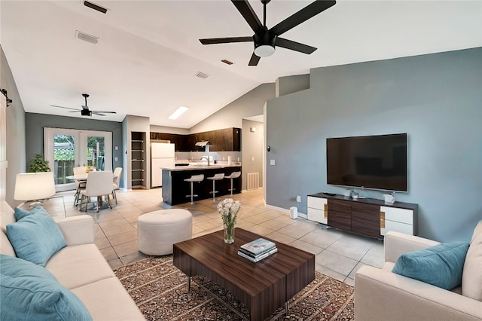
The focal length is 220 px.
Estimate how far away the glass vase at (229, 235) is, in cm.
220.3
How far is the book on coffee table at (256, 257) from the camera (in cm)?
190.4
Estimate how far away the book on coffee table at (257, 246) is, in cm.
196.6
